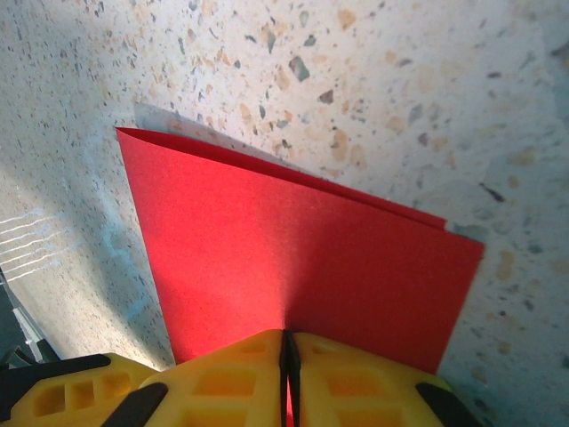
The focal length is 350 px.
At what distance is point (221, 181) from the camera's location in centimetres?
8.3

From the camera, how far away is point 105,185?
14.3 cm

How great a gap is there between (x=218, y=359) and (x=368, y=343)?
31mm

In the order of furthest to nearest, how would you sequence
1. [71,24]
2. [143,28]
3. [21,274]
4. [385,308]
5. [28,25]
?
1. [21,274]
2. [28,25]
3. [71,24]
4. [143,28]
5. [385,308]

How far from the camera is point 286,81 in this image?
0.066 meters

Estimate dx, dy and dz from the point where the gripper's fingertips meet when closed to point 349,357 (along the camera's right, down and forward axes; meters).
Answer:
(0.012, -0.005, -0.021)

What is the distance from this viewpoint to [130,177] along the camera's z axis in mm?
109

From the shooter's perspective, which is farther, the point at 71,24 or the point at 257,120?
the point at 71,24

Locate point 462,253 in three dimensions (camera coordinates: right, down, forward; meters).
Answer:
(0.028, 0.006, 0.054)

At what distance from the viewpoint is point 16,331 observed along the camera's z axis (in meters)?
0.660

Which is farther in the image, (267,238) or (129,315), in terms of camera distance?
(129,315)

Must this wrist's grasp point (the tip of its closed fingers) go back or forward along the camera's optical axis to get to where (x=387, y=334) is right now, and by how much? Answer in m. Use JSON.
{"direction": "back", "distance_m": 0.024}

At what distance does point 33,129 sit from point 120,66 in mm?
117

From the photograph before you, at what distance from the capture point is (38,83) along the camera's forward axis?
6.05 inches

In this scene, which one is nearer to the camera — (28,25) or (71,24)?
(71,24)

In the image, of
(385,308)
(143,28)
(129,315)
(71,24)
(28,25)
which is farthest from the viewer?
(129,315)

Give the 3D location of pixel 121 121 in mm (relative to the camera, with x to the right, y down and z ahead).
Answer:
(-54, -32, 114)

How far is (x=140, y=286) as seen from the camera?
15.7 centimetres

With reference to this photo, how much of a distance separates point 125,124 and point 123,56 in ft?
0.071

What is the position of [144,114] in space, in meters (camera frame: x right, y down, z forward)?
(-0.042, -0.031, 0.103)

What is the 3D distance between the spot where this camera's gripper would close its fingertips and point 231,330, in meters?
0.024

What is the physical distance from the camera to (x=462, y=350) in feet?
0.198

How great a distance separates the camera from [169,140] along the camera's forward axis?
0.302 ft

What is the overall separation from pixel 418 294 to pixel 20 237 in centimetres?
39.1

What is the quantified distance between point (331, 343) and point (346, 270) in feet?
0.067

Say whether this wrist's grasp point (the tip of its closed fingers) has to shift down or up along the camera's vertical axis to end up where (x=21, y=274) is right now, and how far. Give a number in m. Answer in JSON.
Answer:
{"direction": "down", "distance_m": 0.036}

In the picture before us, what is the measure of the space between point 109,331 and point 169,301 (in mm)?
126
